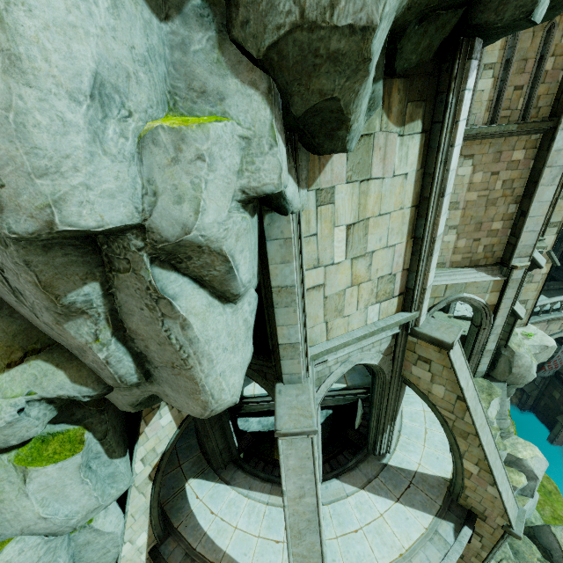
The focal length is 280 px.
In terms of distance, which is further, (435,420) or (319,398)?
(435,420)

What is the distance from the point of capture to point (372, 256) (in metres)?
6.59

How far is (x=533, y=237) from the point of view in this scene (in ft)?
34.9

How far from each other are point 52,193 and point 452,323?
19.9 metres

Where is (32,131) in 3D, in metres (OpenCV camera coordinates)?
(-1.96, -1.18, 2.21)

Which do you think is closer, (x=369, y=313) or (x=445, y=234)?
(x=369, y=313)

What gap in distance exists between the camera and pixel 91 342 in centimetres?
422

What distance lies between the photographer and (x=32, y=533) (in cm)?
601

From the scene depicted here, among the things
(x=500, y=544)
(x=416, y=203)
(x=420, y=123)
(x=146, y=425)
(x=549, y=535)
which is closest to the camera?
(x=420, y=123)

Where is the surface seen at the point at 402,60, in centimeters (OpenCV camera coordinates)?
(191, -348, 443)

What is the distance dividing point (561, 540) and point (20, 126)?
2787 cm

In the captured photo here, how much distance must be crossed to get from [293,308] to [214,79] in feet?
12.7

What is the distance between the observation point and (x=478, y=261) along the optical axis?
1169cm

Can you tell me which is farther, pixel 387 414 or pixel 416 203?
pixel 387 414

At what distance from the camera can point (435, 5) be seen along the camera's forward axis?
3504 millimetres

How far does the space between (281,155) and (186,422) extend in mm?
8937

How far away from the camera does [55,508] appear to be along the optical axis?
6.04 meters

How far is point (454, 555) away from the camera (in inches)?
339

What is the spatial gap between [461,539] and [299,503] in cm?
695

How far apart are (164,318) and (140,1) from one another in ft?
11.1

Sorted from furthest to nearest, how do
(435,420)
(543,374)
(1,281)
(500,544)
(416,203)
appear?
(543,374) > (435,420) > (500,544) > (416,203) > (1,281)

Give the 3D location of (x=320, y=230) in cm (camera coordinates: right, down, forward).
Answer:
(79, -104, 568)

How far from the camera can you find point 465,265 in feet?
38.6
